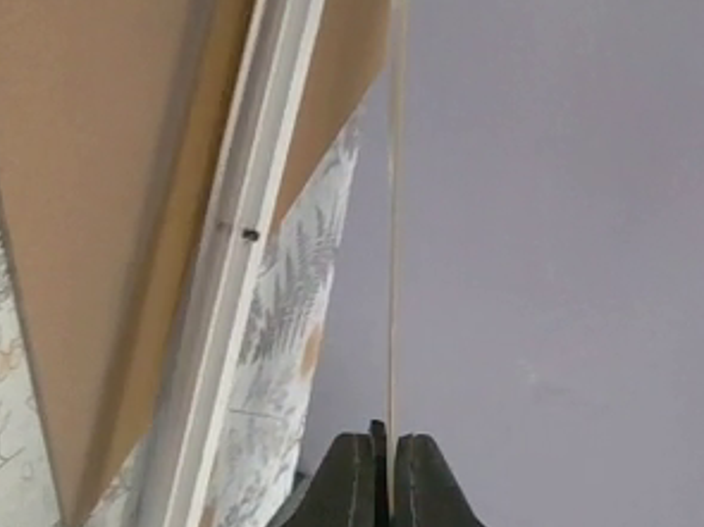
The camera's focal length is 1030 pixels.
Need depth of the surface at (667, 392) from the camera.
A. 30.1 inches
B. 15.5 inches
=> A. 30.1 inches
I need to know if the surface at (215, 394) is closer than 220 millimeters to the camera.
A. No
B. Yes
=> A. No
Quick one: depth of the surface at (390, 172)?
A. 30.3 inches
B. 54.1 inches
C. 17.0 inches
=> A. 30.3 inches
